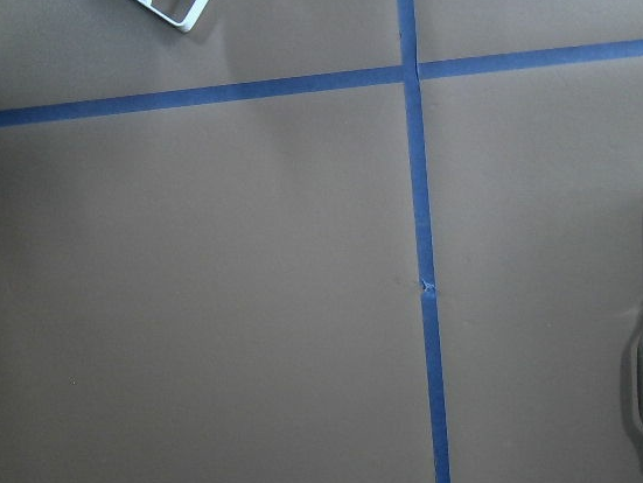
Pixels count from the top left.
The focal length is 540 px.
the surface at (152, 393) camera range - 35.0 centimeters
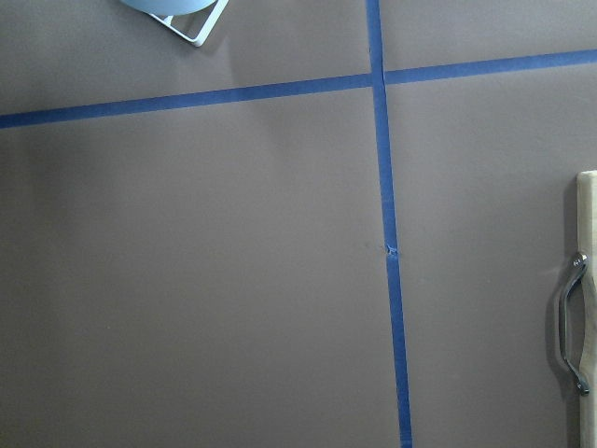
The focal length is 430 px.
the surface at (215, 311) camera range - 35.2 centimeters
